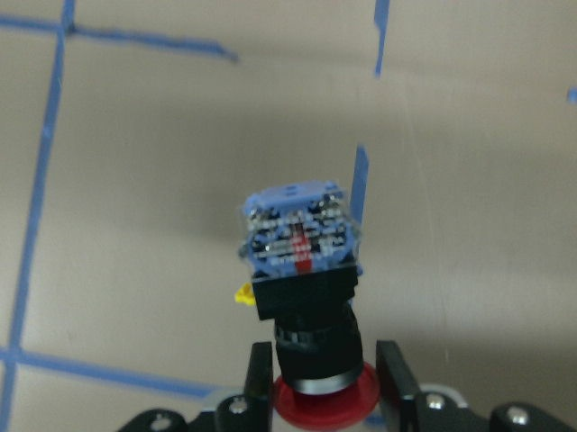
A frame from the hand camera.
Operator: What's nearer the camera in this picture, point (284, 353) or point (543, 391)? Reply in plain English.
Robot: Between point (284, 353) and point (543, 391), the one closer to the camera is point (284, 353).
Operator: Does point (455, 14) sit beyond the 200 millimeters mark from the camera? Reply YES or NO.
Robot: YES
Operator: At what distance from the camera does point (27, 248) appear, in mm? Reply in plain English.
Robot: Point (27, 248) is at a depth of 314 millimeters.
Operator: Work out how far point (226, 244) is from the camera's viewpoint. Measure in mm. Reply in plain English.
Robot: The depth of point (226, 244) is 305 millimeters.
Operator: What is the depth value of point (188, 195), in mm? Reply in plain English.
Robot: Point (188, 195) has a depth from the camera of 309 millimeters.
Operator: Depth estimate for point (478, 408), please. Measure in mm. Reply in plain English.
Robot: The range from the camera to point (478, 408) is 287 millimeters.
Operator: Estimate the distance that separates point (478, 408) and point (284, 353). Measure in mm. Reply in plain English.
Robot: As the crow flies, point (478, 408) to point (284, 353) is 221 millimeters.
